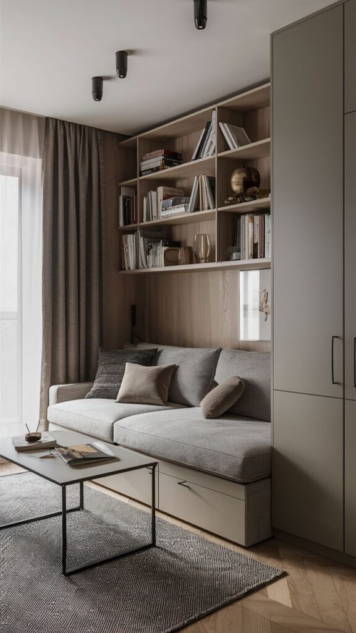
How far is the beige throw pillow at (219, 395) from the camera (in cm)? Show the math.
Endpoints: (202, 416), (241, 379)
Real size ~ 32.8 cm
Size in the image = sqrt((241 - 202)**2 + (416 - 379)**2) = 54 px
Focal length ~ 550 px
Depth = focal length * real size / size in the image = 550 * 32.8 / 54 = 334.1 cm
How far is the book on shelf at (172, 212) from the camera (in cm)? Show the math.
Endpoints: (161, 214), (188, 208)
Real size ~ 20.9 cm
Size in the image = sqrt((188 - 161)**2 + (214 - 208)**2) = 28 px
Depth = focal length * real size / size in the image = 550 * 20.9 / 28 = 410.5 cm
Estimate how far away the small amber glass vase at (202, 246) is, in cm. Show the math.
Endpoints: (201, 233), (201, 263)
Real size ~ 21.5 cm
Size in the image = 263 - 233 = 30 px
Depth = focal length * real size / size in the image = 550 * 21.5 / 30 = 394.2 cm
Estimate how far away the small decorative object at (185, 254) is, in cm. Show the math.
Endpoints: (185, 245), (185, 265)
Real size ~ 14.6 cm
Size in the image = 265 - 245 = 20 px
Depth = focal length * real size / size in the image = 550 * 14.6 / 20 = 401.5 cm
